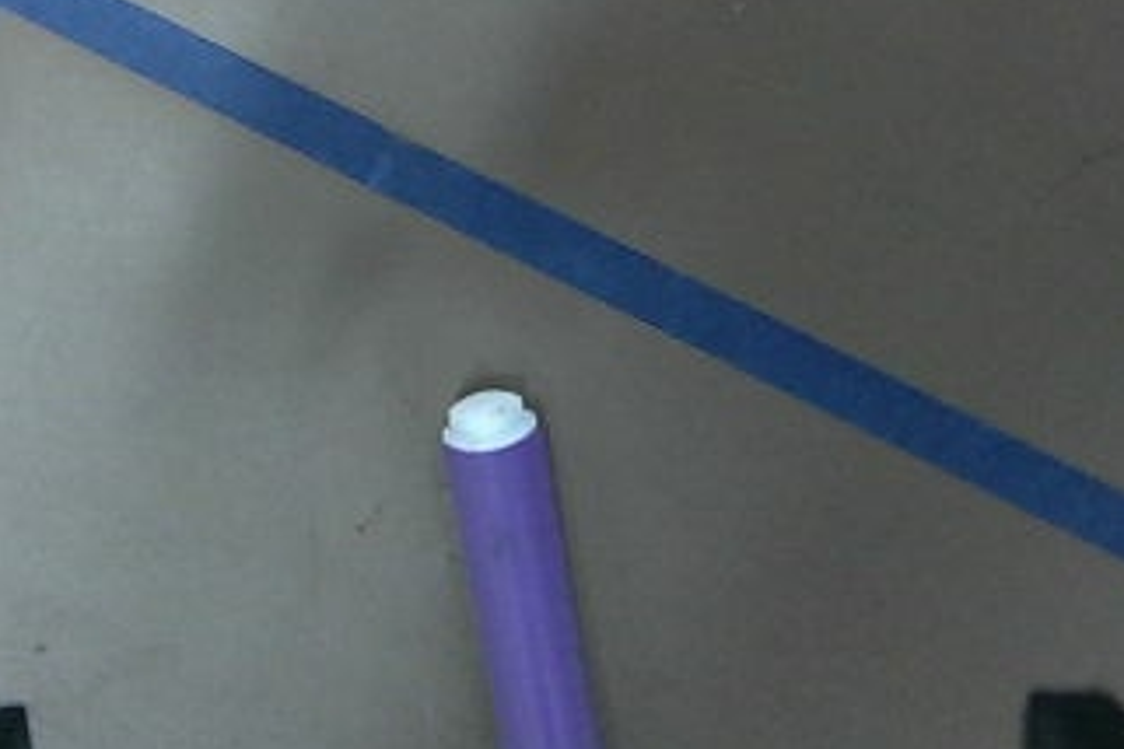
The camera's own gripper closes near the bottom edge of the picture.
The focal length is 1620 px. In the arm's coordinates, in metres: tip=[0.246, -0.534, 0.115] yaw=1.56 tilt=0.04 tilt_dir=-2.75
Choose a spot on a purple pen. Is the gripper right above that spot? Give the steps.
Purple pen: at (495, 442)
Going straight down, the gripper lands at: (485, 479)
Error right in the image: about 0.001 m
Error up in the image: about 0.006 m
Image right, in the arm's axes = (cos(yaw), sin(yaw)) = (cos(1.56), sin(1.56)) = (0.011, 1.000)
Image up, in the arm's axes = (-sin(yaw), cos(yaw)) = (-1.000, 0.011)
Move = error right * image right + error up * image up = 0.001 * (0.011, 1.000) + 0.006 * (-1.000, 0.011) = (-0.006, 0.001) m
Goal = tip + move = (0.246, -0.534) + (-0.006, 0.001) = (0.240, -0.533) m
Distance to move = sqrt((-0.006)^2 + 0.001^2) = 0.006 m
Lined up (within 0.02 m)? 0.006 < 0.02, so yes
